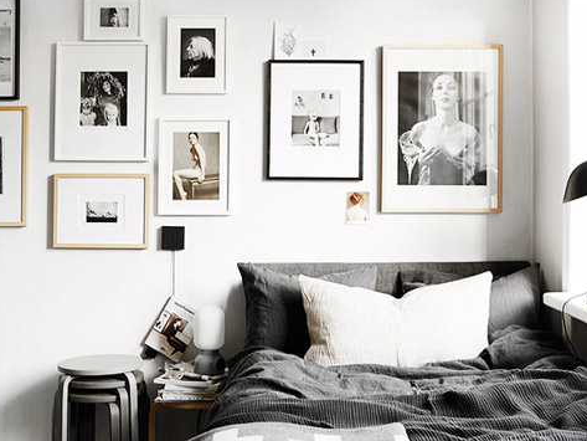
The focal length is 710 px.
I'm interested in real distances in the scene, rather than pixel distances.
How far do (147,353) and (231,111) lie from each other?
1.20 meters

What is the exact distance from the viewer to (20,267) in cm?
327

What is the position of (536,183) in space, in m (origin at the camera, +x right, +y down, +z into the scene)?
(1.12, -0.17, 3.37)

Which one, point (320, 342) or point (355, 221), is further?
point (355, 221)

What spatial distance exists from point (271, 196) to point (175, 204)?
1.47 ft

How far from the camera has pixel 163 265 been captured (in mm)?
3291

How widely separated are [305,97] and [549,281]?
136 cm

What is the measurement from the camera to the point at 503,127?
340 cm

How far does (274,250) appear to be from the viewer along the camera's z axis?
3.32 meters

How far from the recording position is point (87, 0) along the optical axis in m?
3.25

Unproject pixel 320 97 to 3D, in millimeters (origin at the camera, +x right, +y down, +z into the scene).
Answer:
(125, -570, 3312)

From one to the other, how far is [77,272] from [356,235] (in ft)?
4.34

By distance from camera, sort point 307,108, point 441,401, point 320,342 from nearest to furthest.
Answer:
point 441,401
point 320,342
point 307,108

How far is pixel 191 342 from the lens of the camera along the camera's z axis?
3285 mm

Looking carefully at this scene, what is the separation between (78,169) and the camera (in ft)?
10.7

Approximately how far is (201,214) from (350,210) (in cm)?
69

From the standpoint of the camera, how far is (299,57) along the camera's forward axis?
330 cm

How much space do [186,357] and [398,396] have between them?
137 centimetres

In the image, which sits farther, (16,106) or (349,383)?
(16,106)

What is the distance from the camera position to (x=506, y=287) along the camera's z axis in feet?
10.3

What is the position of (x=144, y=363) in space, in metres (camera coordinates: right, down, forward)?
(-0.70, 0.67, 3.29)

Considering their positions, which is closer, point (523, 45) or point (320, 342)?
point (320, 342)

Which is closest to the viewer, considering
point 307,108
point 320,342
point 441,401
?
point 441,401
